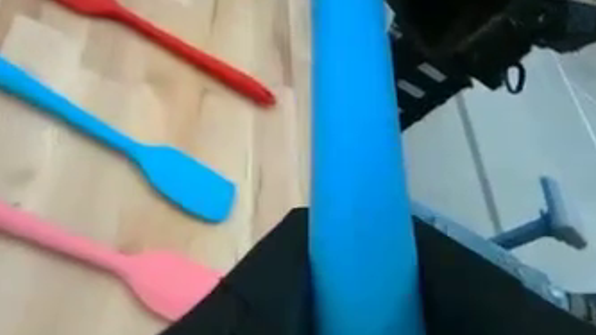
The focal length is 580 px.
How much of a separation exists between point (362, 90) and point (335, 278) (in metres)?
0.028

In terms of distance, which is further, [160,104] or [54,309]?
[160,104]

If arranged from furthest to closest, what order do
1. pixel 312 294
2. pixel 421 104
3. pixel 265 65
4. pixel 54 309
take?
pixel 421 104 > pixel 265 65 > pixel 54 309 > pixel 312 294

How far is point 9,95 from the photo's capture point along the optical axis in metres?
0.316

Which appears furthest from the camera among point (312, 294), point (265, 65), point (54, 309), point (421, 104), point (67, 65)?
point (421, 104)

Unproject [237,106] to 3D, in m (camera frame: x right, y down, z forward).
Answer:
(-0.046, -0.047, 0.442)

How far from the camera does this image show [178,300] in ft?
1.039

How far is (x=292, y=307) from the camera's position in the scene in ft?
0.230

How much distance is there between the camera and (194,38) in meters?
0.455

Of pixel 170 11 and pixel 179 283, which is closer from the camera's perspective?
pixel 179 283

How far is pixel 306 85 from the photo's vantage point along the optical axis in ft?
1.707

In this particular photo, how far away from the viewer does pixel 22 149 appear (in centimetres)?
30.5

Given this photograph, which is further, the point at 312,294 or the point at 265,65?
the point at 265,65

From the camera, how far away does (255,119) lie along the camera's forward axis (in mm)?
448

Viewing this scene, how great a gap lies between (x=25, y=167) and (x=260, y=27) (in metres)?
0.278

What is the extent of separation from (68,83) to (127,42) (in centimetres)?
6.8

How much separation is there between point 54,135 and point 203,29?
183mm

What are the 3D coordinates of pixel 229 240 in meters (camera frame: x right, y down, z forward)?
(-0.042, 0.045, 0.364)

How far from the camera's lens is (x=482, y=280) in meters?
0.077

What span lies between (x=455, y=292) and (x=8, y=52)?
12.92 inches

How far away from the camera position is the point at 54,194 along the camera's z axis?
304 millimetres

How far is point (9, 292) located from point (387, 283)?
24.0 cm

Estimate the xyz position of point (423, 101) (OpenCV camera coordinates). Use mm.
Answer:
(182, -97, 837)
